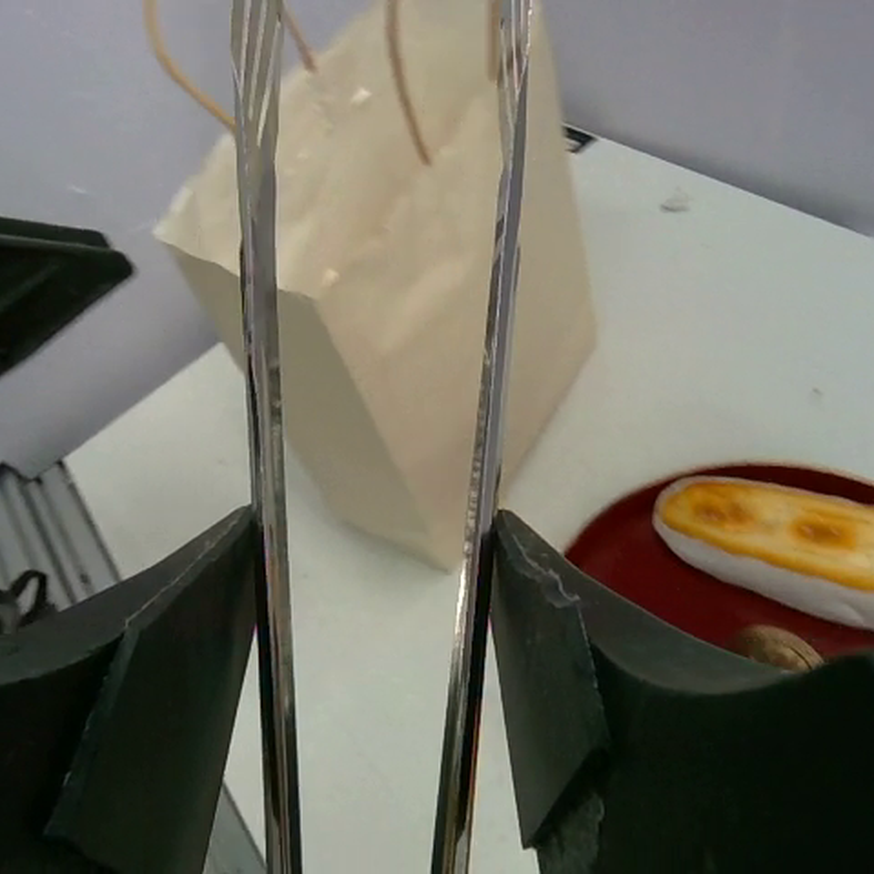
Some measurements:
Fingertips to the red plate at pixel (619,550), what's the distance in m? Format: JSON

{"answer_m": 0.410}

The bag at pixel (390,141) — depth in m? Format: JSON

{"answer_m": 0.479}

